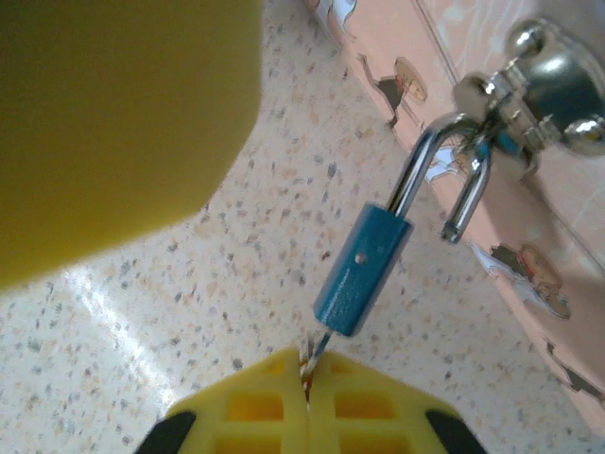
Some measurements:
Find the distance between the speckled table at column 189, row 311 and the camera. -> 12.8 centimetres
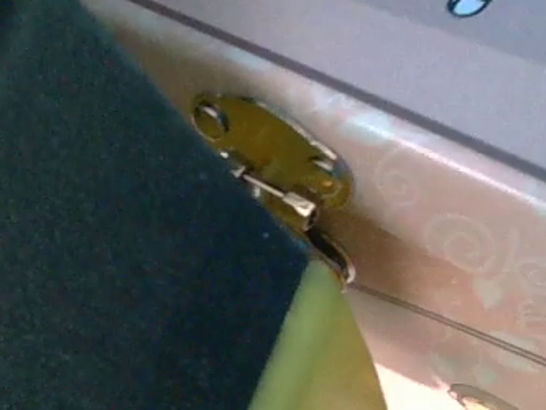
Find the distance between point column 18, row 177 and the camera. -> 4.7 centimetres
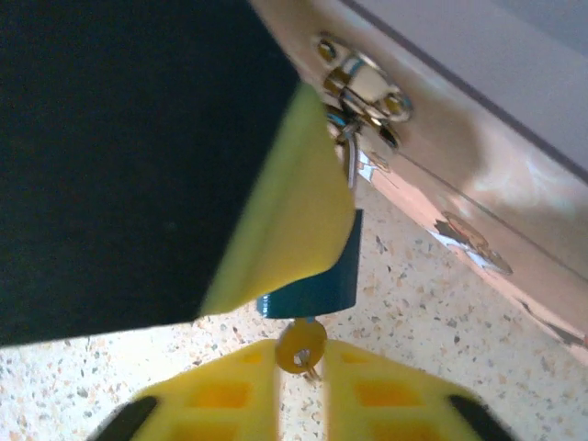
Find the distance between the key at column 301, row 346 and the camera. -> 9.4 centimetres
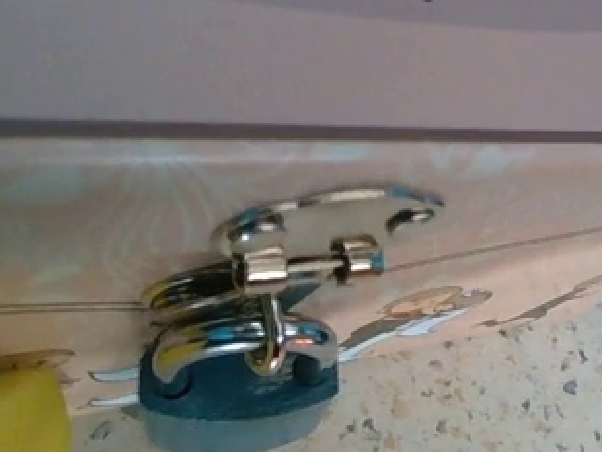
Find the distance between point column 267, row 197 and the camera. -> 6.6 centimetres
